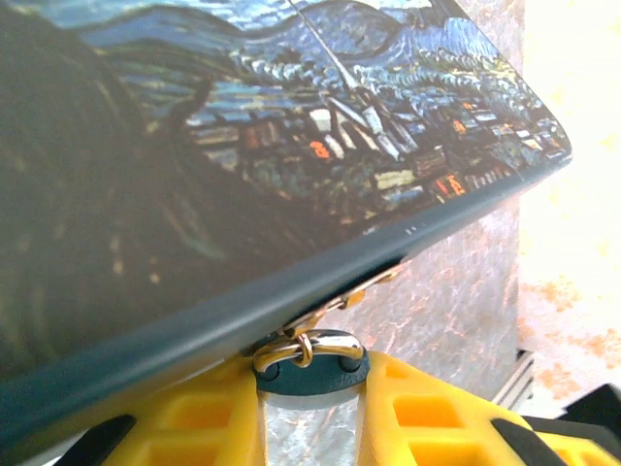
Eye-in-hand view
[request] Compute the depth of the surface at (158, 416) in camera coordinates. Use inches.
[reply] I'd say 2.5 inches.
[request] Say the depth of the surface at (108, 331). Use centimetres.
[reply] Depth: 4.6 centimetres.
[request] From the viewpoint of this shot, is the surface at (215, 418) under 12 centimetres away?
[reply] yes
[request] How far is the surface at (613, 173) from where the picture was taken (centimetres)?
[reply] 49.8 centimetres, roughly.
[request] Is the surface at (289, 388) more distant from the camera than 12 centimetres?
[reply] no
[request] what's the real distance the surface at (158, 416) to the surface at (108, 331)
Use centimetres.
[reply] Straight line: 2.6 centimetres.
